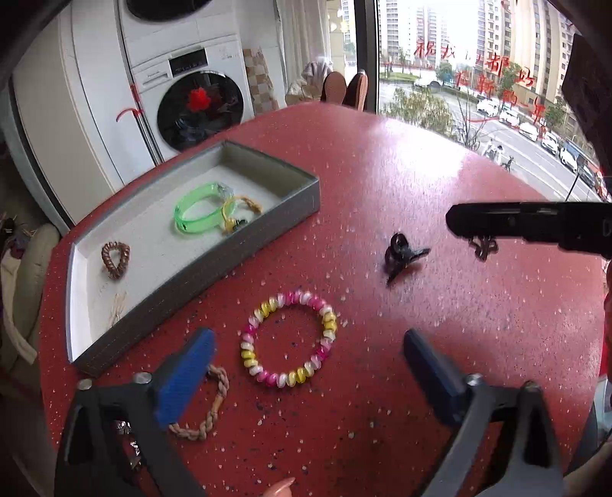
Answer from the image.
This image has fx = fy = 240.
What's the distance between the point at (332, 210) and the point at (450, 398) in mm? Number only. -> 205
distance camera the point at (332, 210)
Measure in mm. Number only. -> 238
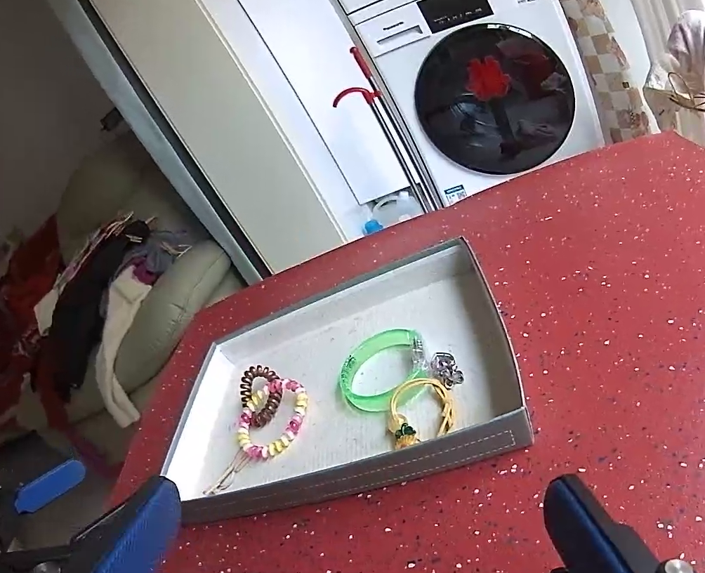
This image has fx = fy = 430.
What's the distance between the point at (588, 329) and the point at (101, 456) in mm? Number only. -> 1531
distance camera the point at (425, 200)
Measure in mm. Number only. -> 1283
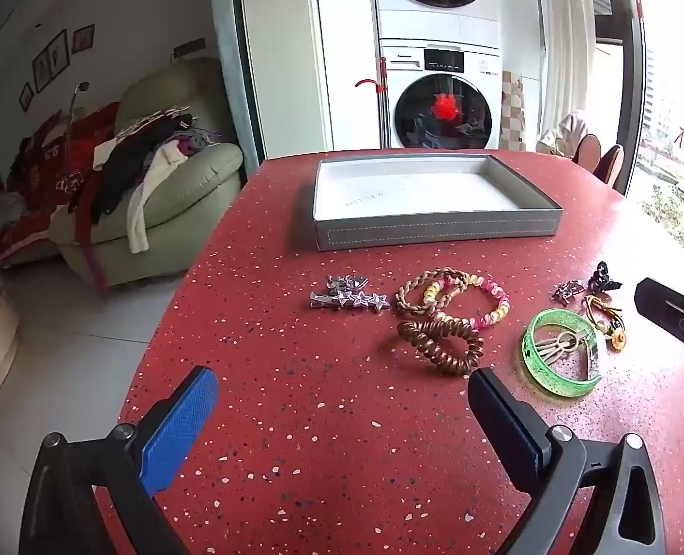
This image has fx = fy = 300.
What's the distance between the point at (432, 198) and the point at (397, 80) in mm? Number only. -> 1120
distance camera the point at (432, 198)
Measure in mm. Number only. -> 376
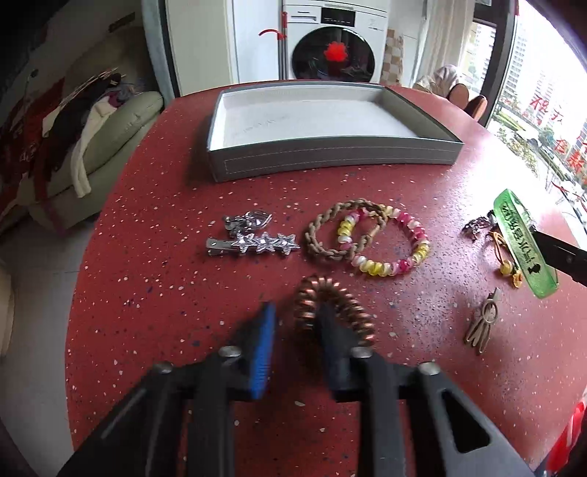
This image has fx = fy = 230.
What's the distance between the point at (244, 208) and the point at (439, 350) in mm? Number only. -> 183
distance camera the point at (295, 428)
Measure in mm. Number only. -> 96
